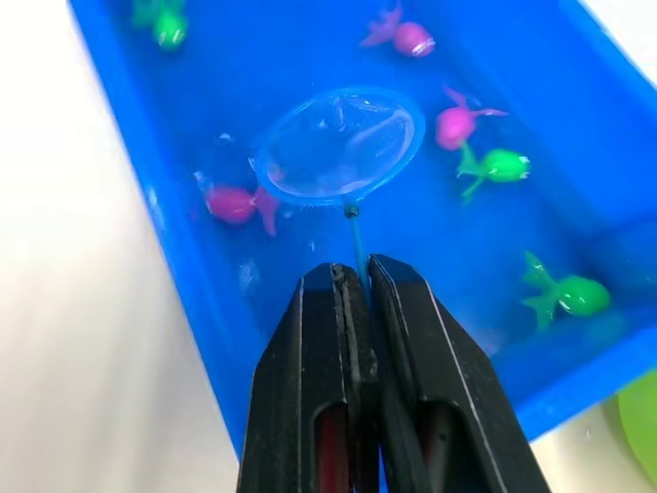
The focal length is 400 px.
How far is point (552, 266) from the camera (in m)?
0.181
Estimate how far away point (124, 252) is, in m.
0.184
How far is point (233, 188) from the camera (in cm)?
18.8
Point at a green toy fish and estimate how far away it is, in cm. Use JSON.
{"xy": [162, 15], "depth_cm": 21.0}
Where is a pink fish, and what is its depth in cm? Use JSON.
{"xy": [233, 205], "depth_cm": 18.2}
